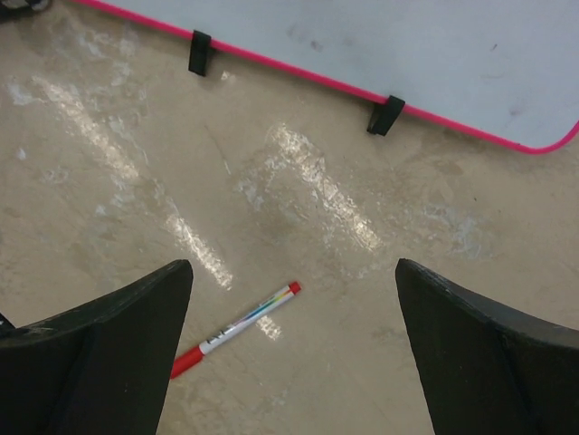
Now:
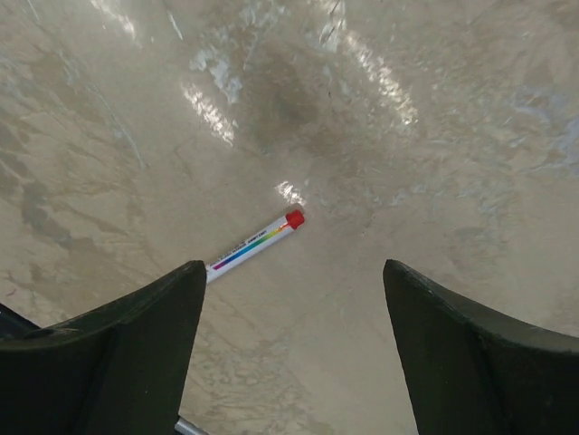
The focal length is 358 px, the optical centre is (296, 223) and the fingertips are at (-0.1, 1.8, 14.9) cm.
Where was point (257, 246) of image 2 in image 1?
[268, 307]
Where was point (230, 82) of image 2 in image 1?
[256, 198]
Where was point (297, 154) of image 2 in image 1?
[296, 243]
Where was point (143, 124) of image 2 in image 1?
[198, 222]
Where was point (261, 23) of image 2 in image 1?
[276, 167]
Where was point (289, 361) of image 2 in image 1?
[286, 417]
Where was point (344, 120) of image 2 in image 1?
[325, 222]
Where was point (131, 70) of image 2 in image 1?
[196, 190]
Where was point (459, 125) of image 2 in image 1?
[396, 225]
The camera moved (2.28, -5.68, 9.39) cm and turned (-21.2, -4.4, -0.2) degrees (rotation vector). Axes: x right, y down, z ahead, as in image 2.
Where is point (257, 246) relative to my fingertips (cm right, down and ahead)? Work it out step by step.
In image 1: (268, 307)
Lens distortion: small
With the camera's turn undone = (268, 307) rotated by (21.2, 4.4, 0.2) degrees = (296, 173)
Shift in y = 173 - 246 = -73 px
Pixels from centre = 173 - 223 = -50 px
Depth = (focal length * move down - pixels from centre * move ahead) / shift = (358 * (-5.68) - (-50) * 9.39) / (-73) = (-2033.44 - (-469.5)) / (-73) = -1563.94 / (-73) = 21.4 cm
Right of the camera = (x - centre x) * depth / focal length = (257 - 296) * 21.4 / 358 = -2.3 cm
Down from the camera = (y - centre y) * depth / focal length = (246 - 223) * 21.4 / 358 = 1.4 cm
Offset = (right, down, depth) - fingertips = (-2.3, 1.4, 21.4) - (-0.1, 1.8, 14.9) = (-2.2, -0.4, 6.5) cm
Would closing now pinch that exact spot? no
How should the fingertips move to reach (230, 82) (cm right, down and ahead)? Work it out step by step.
In image 1: (256, 198)
Lens distortion: small
With the camera's turn undone = (256, 198) rotated by (21.2, 4.4, 0.2) degrees = (282, 55)
Shift in x = 282 - 230 = 52 px
Pixels from centre = 282 - 296 = -14 px
Depth = (focal length * move right - pixels from centre * move ahead) / shift = (358 * 2.28 - (-14) * 9.39) / 52 = (816.24 - (-131.46)) / 52 = 947.7 / 52 = 18.2 cm
Right of the camera = (x - centre x) * depth / focal length = (230 - 296) * 18.2 / 358 = -3.4 cm
Down from the camera = (y - centre y) * depth / focal length = (82 - 223) * 18.2 / 358 = -7.2 cm
Offset = (right, down, depth) - fingertips = (-3.4, -7.2, 18.2) - (-0.1, 1.8, 14.9) = (-3.3, -9.0, 3.3) cm
Would closing now pinch that exact spot? no
